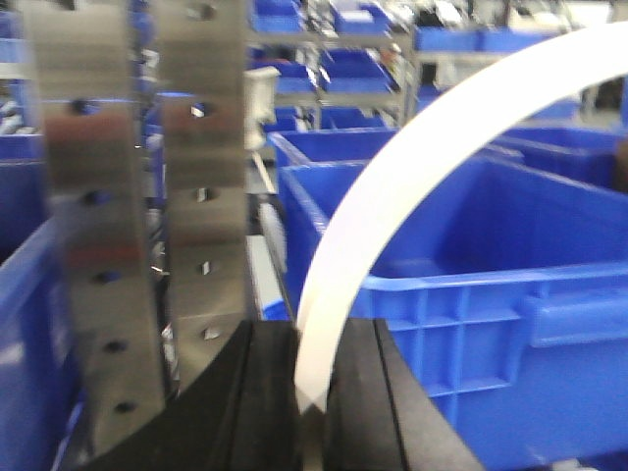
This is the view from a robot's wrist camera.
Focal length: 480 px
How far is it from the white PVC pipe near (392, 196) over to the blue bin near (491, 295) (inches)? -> 9.2in.
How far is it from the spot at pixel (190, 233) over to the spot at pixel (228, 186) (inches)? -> 1.3in.
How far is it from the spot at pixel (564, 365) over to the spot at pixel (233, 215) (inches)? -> 9.5in.
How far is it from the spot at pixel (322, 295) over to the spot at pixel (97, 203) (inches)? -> 7.3in.
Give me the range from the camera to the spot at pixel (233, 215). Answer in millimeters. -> 273mm.
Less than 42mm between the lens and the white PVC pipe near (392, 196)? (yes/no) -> No.
